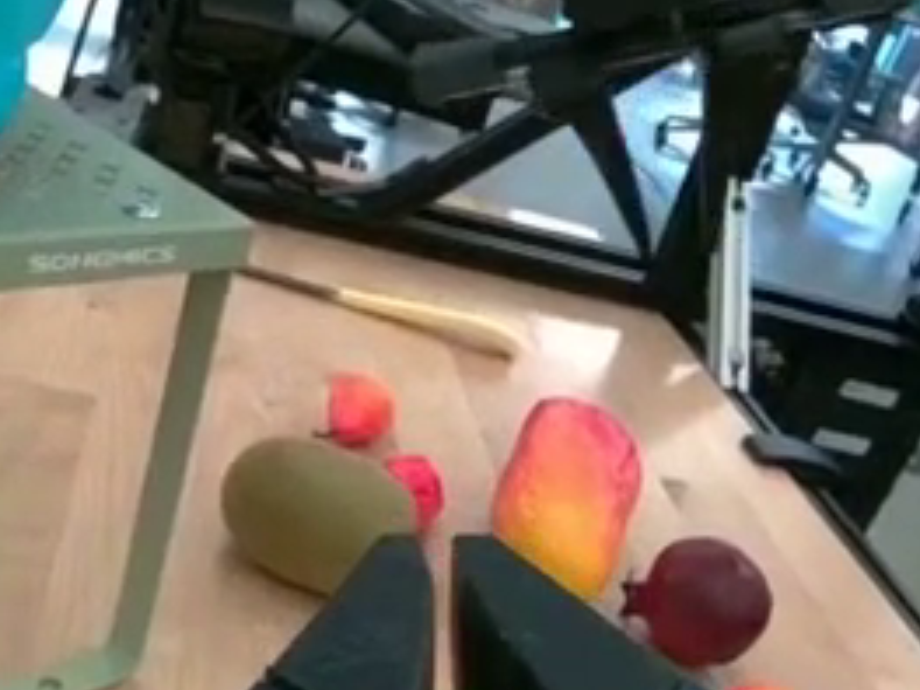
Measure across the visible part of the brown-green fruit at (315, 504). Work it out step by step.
Actual span ≈ 5.3 cm
Endpoints: (256, 564), (360, 460)
Span in the image = √((360 - 256)² + (564 - 460)²) = 147 px
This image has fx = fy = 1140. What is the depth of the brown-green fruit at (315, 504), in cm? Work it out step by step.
Depth = focal length · actual span / span in the image = 1140 · 5.3 / 147 = 41.1 cm
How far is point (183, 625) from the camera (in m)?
0.38
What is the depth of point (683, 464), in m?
0.60
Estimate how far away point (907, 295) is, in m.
0.92
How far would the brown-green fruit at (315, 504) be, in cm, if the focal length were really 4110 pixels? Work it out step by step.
Depth = focal length · actual span / span in the image = 4110 · 5.3 / 147 = 148.2 cm
